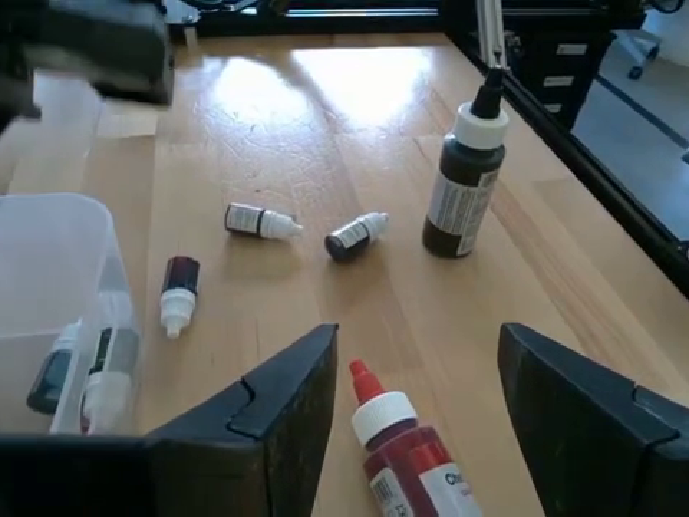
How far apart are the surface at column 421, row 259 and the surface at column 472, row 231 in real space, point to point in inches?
1.5 inches

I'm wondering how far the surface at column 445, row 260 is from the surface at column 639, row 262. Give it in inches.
5.4 inches

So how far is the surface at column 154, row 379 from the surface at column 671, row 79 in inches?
113.2 inches

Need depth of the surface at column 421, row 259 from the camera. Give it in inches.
11.8 inches

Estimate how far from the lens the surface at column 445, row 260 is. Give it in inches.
11.8 inches

